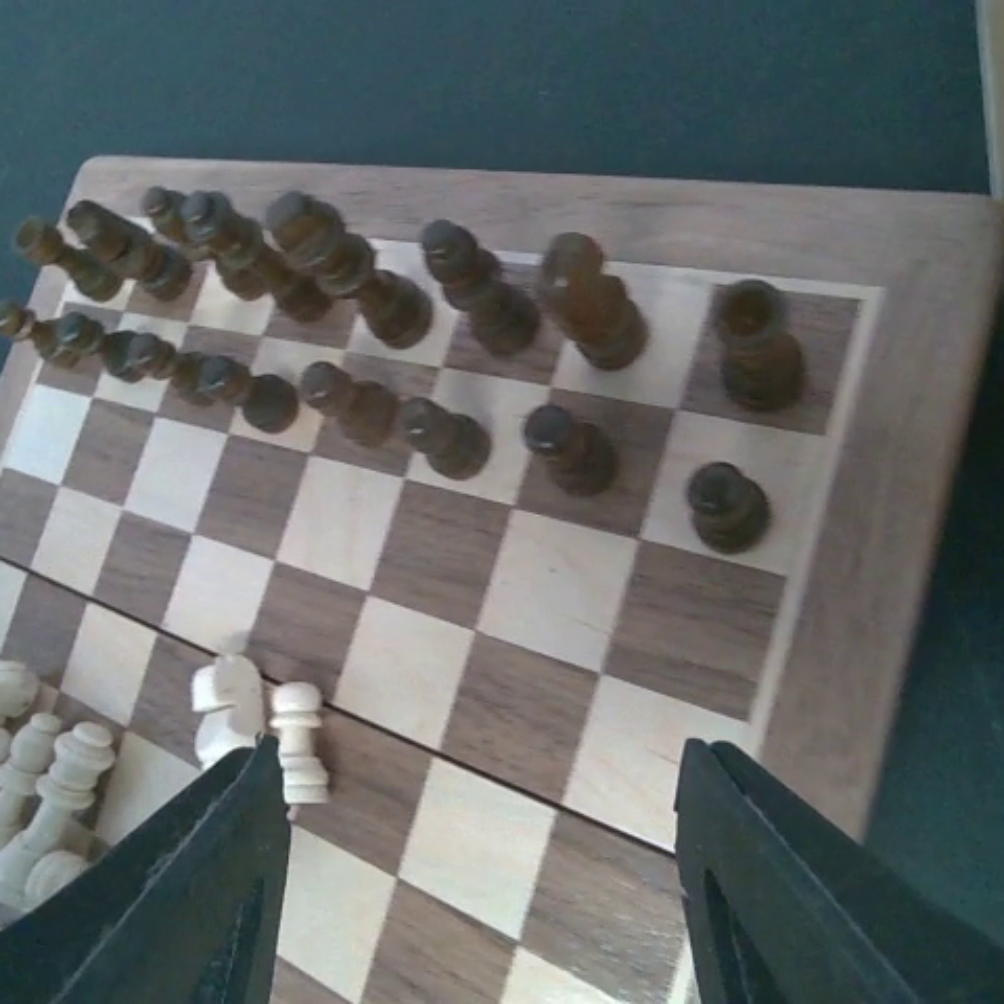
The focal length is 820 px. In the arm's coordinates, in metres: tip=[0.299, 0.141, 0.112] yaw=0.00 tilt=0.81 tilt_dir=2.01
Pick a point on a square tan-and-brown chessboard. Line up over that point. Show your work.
Square tan-and-brown chessboard: pixel (515, 643)
Where the gripper would land: (639, 761)
Gap right in the image ~ -0.027 m
Gap up in the image ~ 0.025 m
Image right, in the arm's axes = (cos(yaw), sin(yaw)) = (cos(0.00), sin(0.00)) = (1.000, 0.000)
Image up, in the arm's axes = (-sin(yaw), cos(yaw)) = (0.000, 1.000)
Move = gap right * image right + gap up * image up = -0.027 * (1.000, 0.000) + 0.025 * (0.000, 1.000) = (-0.027, 0.025) m
Target = tip + move = (0.299, 0.141) + (-0.027, 0.025) = (0.272, 0.166) m
Distance to move = sqrt((-0.027)**2 + 0.025**2) = 0.037 m
Lined up before the move (within 0.02 m)? 0.037 >= 0.02, so no
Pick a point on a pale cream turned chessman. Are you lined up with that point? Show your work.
Pale cream turned chessman: pixel (82, 751)
Where the gripper would land: (639, 761)
Gap right in the image ~ -0.145 m
Gap up in the image ~ -0.001 m
Image right, in the arm's axes = (cos(yaw), sin(yaw)) = (cos(0.00), sin(0.00)) = (1.000, 0.000)
Image up, in the arm's axes = (-sin(yaw), cos(yaw)) = (0.000, 1.000)
Move = gap right * image right + gap up * image up = -0.145 * (1.000, 0.000) + (-0.001) * (0.000, 1.000) = (-0.145, -0.001) m
Target = tip + move = (0.299, 0.141) + (-0.145, -0.001) = (0.154, 0.140) m
Distance to move = sqrt((-0.145)**2 + (-0.001)**2) = 0.145 m
Lined up (within 0.02 m)? 0.145 >= 0.02, so no
